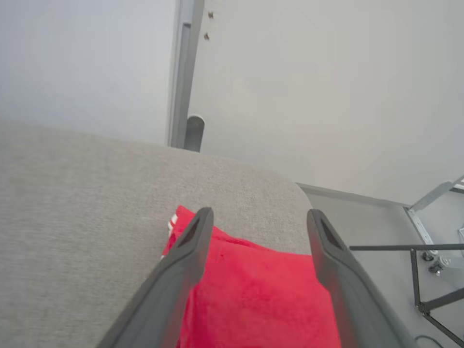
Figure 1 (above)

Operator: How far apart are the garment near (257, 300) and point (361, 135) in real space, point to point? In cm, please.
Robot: The garment near (257, 300) and point (361, 135) are 69.5cm apart.
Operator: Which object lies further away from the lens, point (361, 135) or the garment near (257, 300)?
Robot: Measured from the camera, the farther of point (361, 135) and the garment near (257, 300) is point (361, 135).
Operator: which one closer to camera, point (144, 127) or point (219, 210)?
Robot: When point (144, 127) and point (219, 210) are compared by distance to the camera, the closer is point (219, 210).
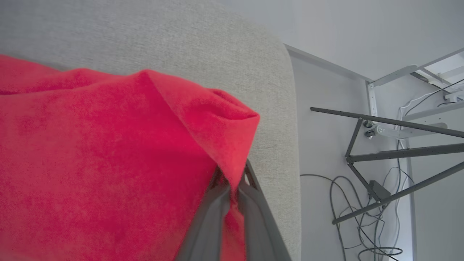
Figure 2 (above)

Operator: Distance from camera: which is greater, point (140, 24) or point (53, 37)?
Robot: Between point (53, 37) and point (140, 24), the one that lies farther from the camera is point (140, 24).
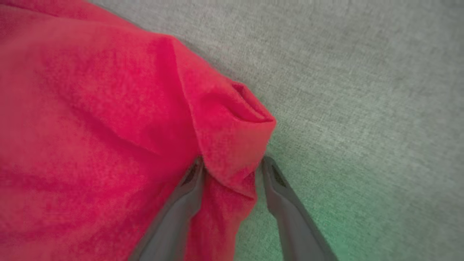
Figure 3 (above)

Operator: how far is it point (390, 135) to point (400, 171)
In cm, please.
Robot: The 3D distance between point (390, 135) and point (400, 171) comes to 1.7cm.
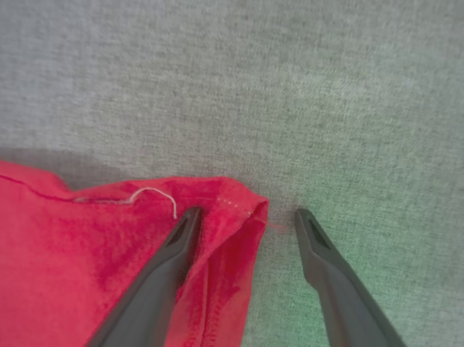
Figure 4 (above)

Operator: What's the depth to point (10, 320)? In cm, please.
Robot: The depth of point (10, 320) is 10.1cm.
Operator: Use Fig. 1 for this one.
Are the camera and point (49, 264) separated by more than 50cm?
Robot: no
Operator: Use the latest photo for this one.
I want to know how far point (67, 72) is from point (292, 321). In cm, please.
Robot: distance from point (67, 72) to point (292, 321) is roughly 13.6cm
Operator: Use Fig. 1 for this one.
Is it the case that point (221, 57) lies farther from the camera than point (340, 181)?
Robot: no
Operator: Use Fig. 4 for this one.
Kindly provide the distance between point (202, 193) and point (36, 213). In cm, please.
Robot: Straight-line distance, point (202, 193) to point (36, 213): 6.4cm.
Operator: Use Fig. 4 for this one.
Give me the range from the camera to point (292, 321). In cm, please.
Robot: Seen from the camera, point (292, 321) lies at a depth of 9.9cm.
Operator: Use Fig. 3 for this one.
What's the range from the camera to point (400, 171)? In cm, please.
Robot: Point (400, 171) lies at roughly 7.8cm from the camera.
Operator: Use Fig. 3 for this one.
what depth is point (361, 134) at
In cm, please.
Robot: The photo places point (361, 134) at a depth of 8.0cm.
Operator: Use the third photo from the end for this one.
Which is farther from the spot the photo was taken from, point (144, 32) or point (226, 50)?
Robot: For point (144, 32) versus point (226, 50), the deeper object is point (226, 50).
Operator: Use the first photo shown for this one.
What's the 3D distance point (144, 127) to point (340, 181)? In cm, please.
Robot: The direct distance between point (144, 127) and point (340, 181) works out to 68.6cm.
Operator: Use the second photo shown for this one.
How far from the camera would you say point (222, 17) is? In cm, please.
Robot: Point (222, 17) appears at a camera distance of 28.5cm.
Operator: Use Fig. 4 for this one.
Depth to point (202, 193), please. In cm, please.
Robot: From where the picture was taken, point (202, 193) is about 9.0cm away.
